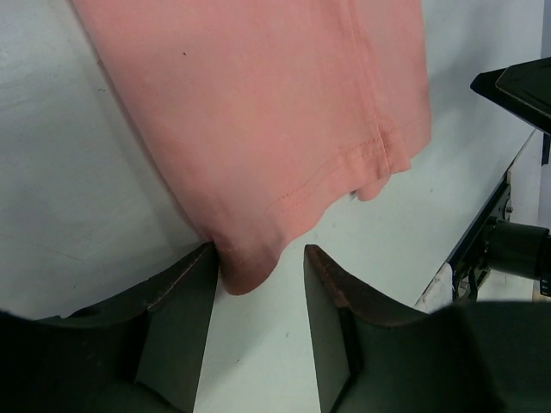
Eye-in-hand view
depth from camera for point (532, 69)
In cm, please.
approximately 19.0 cm
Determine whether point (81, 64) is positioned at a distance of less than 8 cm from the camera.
no
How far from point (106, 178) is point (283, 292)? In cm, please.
approximately 11.2 cm
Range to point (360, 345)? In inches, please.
approximately 2.5 in
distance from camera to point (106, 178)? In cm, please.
approximately 11.6 cm
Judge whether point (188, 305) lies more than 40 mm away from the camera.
yes
